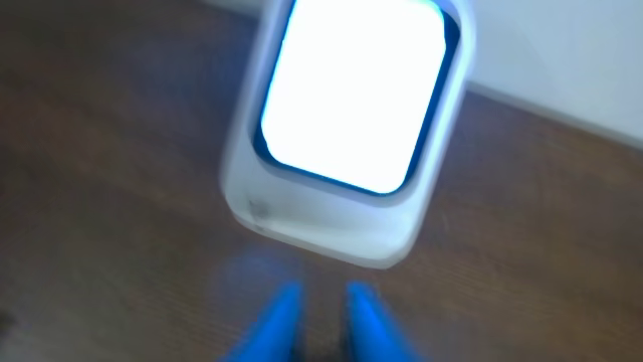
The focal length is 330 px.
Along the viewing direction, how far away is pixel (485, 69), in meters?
0.200
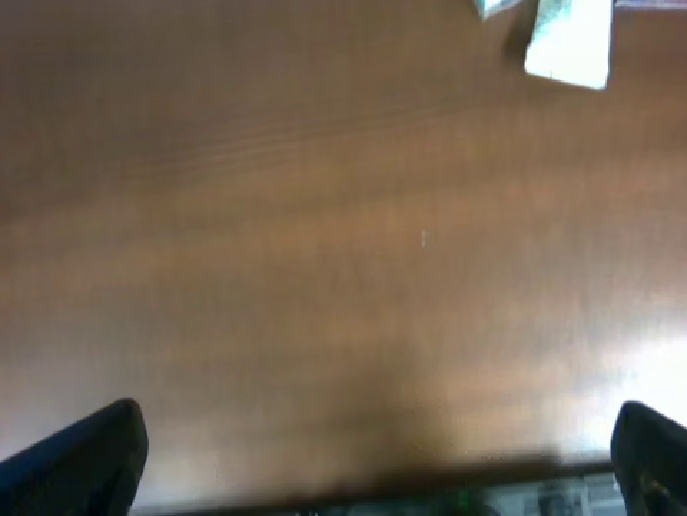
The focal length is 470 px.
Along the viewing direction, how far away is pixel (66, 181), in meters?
0.479
